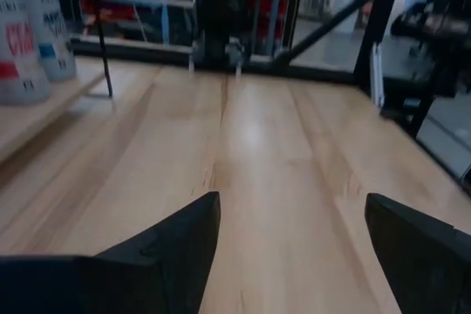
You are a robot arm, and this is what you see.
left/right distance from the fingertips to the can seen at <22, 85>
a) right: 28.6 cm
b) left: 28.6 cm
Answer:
b
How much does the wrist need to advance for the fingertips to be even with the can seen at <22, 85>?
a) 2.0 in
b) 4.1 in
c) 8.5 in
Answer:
c
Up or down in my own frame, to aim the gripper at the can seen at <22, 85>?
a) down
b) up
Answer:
b
